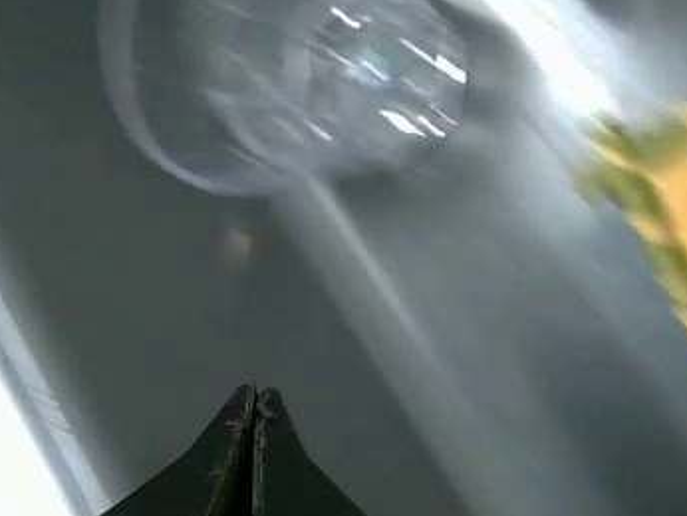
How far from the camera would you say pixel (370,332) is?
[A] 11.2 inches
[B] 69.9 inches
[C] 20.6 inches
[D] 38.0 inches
A

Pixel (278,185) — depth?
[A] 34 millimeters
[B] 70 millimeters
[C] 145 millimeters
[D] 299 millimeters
D

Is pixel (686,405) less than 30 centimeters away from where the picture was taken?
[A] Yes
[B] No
A

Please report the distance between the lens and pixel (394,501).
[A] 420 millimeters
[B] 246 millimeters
B

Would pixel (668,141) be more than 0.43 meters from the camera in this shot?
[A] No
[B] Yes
A

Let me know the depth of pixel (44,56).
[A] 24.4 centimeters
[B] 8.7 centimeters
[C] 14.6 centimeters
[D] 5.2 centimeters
A

